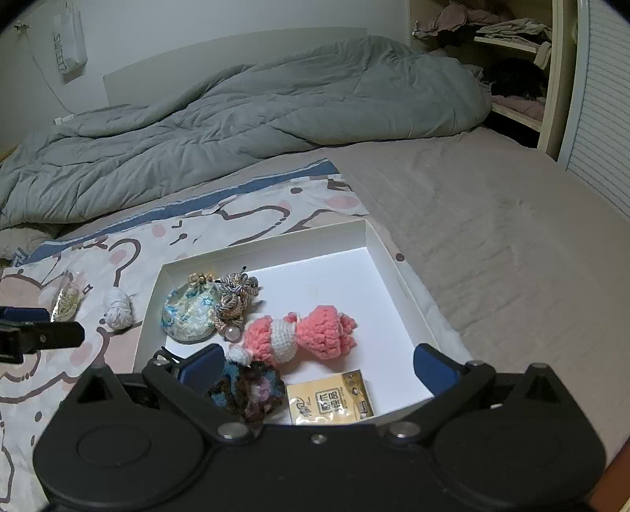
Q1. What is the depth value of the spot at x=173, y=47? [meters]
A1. 0.808 m.

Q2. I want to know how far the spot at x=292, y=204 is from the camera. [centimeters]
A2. 54.3 cm.

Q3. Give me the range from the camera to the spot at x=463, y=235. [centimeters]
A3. 46.8 cm.

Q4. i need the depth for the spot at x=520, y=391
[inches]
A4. 2.4 in.

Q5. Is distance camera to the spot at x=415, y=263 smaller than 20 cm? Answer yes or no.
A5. No.

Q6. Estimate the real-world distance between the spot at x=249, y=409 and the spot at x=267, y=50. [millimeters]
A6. 1254 mm.

